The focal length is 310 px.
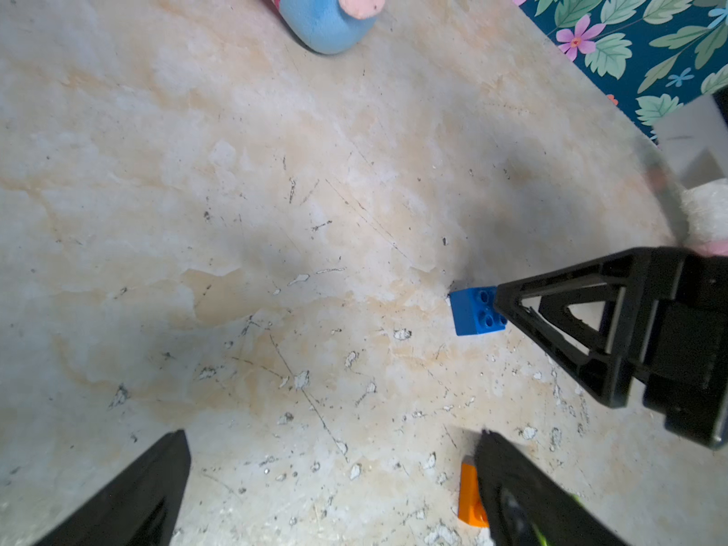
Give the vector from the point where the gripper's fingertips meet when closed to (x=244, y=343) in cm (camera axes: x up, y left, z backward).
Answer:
(1.5, 5.7, -6.5)

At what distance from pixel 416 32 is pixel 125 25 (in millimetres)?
246

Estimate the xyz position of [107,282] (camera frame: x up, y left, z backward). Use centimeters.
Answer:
(-0.4, 12.3, -13.4)

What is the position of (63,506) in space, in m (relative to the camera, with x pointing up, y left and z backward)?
(-0.088, 0.121, -0.111)

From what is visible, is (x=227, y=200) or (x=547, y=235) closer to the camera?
(x=227, y=200)

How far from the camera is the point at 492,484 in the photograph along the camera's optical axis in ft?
0.297

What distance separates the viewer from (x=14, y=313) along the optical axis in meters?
0.115

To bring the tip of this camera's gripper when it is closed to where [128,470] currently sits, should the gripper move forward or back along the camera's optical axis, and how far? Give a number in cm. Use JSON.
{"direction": "back", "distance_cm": 3.2}

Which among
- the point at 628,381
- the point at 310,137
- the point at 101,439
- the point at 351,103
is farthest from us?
the point at 351,103

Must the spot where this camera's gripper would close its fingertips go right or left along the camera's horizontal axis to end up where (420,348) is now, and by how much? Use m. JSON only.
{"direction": "right", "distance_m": 0.047}

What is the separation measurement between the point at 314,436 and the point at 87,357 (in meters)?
0.117

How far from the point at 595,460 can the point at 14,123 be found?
467mm

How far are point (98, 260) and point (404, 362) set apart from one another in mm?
183

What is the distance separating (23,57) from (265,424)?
0.211 meters

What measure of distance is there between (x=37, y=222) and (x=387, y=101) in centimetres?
24.3

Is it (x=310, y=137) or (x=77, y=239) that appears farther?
(x=310, y=137)

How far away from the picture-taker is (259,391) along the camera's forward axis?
159 mm

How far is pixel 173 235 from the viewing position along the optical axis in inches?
6.04

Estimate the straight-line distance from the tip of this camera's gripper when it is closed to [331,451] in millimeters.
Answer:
90

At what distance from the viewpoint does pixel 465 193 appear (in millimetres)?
285

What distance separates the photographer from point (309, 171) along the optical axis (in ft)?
0.672

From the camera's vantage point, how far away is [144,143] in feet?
0.512

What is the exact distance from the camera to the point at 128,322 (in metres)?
0.135

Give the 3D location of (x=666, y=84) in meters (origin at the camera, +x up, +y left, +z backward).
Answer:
(0.269, -0.457, -0.512)

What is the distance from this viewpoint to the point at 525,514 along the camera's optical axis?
0.256ft

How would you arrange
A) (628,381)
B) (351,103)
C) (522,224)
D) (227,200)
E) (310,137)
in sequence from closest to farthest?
(628,381), (227,200), (310,137), (351,103), (522,224)

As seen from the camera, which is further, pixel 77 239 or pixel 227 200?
pixel 227 200
